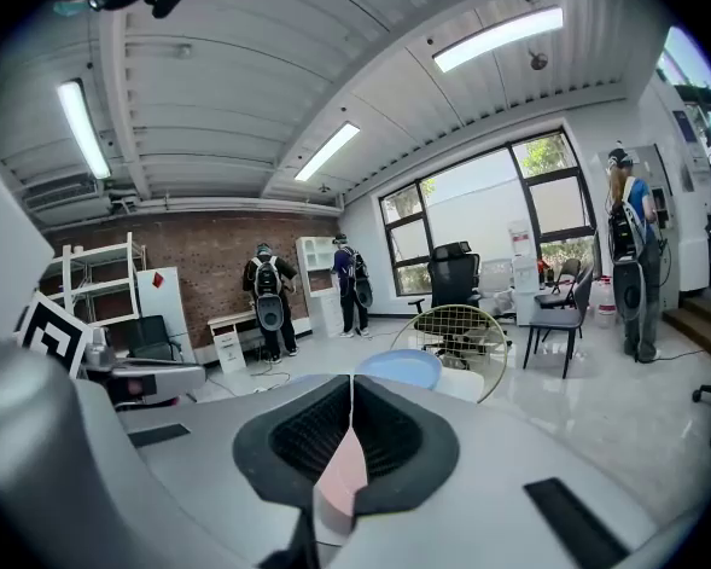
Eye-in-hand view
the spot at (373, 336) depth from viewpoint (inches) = 109.6
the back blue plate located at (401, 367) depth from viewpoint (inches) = 20.6
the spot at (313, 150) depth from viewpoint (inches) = 88.0
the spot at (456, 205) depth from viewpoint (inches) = 104.9
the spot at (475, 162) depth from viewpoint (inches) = 90.1
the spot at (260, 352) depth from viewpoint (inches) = 101.9
